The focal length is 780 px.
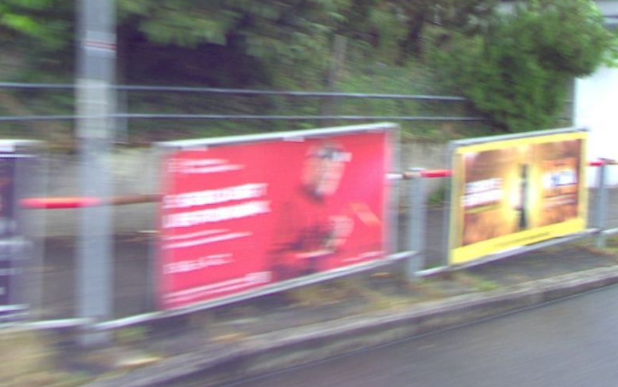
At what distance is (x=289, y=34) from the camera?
715 centimetres

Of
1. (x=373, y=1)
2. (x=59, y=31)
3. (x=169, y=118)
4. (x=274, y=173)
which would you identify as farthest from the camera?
(x=373, y=1)

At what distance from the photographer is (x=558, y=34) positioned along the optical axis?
9.10 metres

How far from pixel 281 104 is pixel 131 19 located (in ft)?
7.20

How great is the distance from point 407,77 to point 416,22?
43.0 inches

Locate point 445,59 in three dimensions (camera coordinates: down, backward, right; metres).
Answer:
(-1.53, -9.40, 1.57)

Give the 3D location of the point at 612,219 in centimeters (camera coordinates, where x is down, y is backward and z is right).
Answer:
(22, -892, 313)

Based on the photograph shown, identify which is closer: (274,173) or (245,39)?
(274,173)

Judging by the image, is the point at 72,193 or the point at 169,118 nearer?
the point at 72,193

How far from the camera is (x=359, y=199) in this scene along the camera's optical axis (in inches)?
324

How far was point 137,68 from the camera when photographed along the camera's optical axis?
22.3 feet

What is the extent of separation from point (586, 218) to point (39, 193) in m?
5.80

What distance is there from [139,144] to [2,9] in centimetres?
156

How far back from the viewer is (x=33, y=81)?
5825 millimetres

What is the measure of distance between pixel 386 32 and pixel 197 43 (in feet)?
13.9

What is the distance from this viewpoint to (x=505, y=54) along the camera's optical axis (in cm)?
922

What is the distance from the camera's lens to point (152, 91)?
674 centimetres

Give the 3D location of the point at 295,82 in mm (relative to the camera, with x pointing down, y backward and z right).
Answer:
(-1130, -8344, -151)

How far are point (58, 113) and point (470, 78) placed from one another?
515 centimetres

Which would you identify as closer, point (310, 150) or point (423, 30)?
point (310, 150)

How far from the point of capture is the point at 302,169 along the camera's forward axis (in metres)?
4.84

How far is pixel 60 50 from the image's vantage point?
5899 mm

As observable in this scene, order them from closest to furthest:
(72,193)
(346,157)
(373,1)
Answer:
(346,157) → (72,193) → (373,1)
